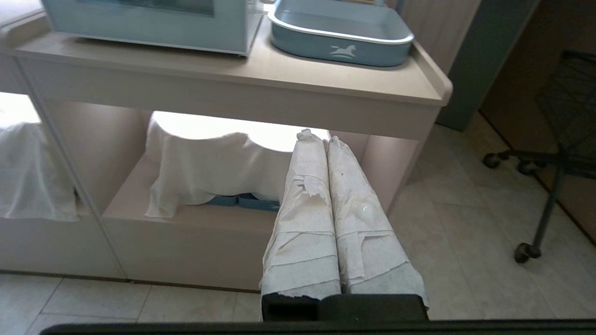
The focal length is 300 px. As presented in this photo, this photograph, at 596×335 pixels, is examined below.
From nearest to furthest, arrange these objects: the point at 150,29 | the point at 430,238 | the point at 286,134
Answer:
the point at 150,29 → the point at 286,134 → the point at 430,238

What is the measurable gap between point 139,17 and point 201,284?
2.994 feet

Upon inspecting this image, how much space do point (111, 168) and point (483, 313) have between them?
59.52 inches

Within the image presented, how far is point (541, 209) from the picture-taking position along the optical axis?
172.0 cm

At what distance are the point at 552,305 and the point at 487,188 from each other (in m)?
0.661

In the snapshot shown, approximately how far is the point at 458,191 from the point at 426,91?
132.2 centimetres

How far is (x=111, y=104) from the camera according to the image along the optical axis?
630 millimetres

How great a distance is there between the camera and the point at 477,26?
1826mm

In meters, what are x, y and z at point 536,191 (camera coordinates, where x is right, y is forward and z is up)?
(1.416, 1.809, -0.143)

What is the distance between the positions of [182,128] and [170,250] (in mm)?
420

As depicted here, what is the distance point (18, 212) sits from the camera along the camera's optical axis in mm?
866

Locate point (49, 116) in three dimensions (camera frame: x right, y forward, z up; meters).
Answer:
(-0.553, 0.665, 0.115)

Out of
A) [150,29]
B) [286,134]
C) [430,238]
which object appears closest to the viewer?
[150,29]

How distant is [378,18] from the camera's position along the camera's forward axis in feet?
3.052

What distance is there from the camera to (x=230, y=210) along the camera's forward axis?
959 millimetres

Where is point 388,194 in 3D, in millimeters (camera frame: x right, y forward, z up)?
(242, 835, -73)

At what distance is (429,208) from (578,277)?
735 millimetres

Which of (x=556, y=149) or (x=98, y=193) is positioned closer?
(x=98, y=193)

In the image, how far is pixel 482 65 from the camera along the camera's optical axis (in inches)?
77.89

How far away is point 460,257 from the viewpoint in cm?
144.5

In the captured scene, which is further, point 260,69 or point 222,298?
point 222,298

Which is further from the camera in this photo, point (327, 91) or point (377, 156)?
point (377, 156)

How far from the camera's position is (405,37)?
0.736 m
